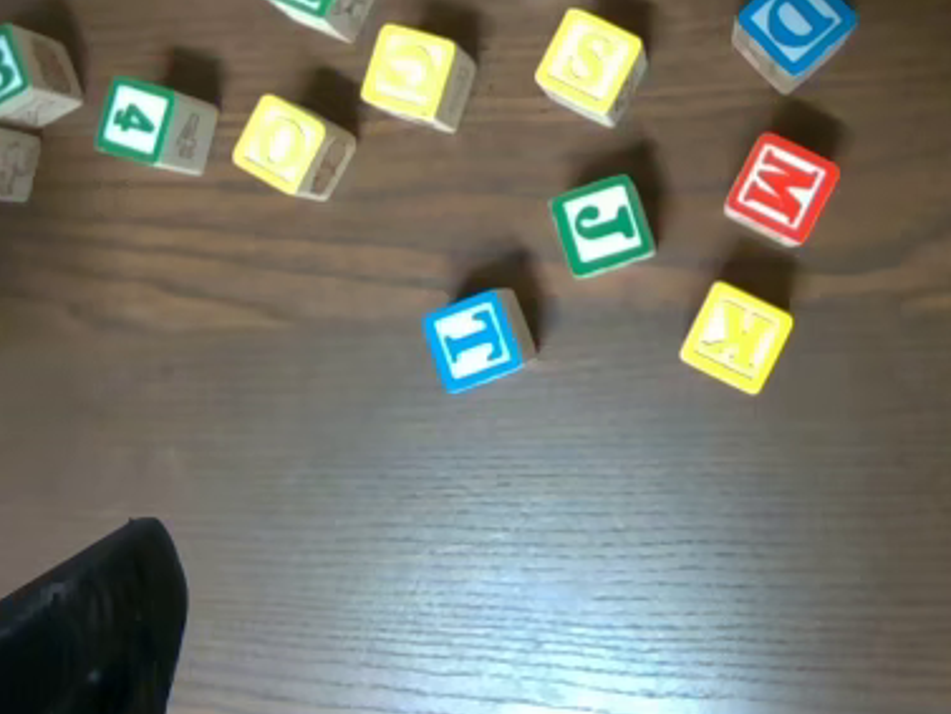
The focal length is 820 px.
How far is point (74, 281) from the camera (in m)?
0.355
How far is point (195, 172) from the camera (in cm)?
34.0
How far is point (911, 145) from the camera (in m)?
0.303
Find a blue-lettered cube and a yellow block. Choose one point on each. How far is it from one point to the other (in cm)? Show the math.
Blue-lettered cube: pixel (480, 339), depth ≈ 29.6 cm
Yellow block: pixel (742, 329), depth ≈ 28.2 cm
Difference across the image ≈ 9.2 cm
Depth difference = 29.6 - 28.2 = 1.4 cm
Straight-line distance = √(difference across the image² + depth difference²) = √(9.2² + 1.4²) = 9.3 cm
